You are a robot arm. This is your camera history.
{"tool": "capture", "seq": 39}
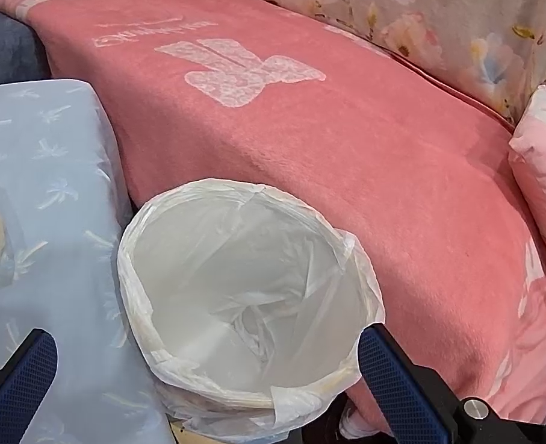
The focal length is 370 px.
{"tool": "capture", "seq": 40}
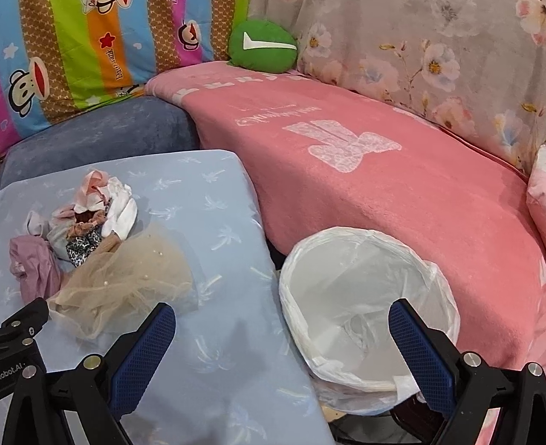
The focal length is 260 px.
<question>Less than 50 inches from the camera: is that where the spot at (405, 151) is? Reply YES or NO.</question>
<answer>YES</answer>
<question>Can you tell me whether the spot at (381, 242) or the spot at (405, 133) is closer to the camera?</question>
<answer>Going with the spot at (381, 242).</answer>
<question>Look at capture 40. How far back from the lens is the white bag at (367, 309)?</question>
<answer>It's 18.4 inches away.</answer>
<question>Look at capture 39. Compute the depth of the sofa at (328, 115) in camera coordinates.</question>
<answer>It's roughly 21.6 inches from the lens.</answer>
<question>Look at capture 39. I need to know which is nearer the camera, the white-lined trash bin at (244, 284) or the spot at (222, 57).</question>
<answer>The white-lined trash bin at (244, 284) is closer.</answer>
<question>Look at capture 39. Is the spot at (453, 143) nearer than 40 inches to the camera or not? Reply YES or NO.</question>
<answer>YES</answer>
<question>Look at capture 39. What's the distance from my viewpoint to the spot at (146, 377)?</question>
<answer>I'd say 10.1 inches.</answer>
